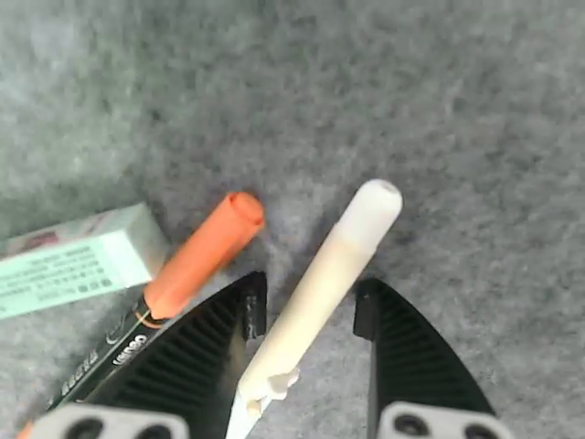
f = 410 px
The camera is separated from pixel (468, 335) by 0.135 m.
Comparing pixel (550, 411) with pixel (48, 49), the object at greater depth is pixel (550, 411).
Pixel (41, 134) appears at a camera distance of 0.109 m.
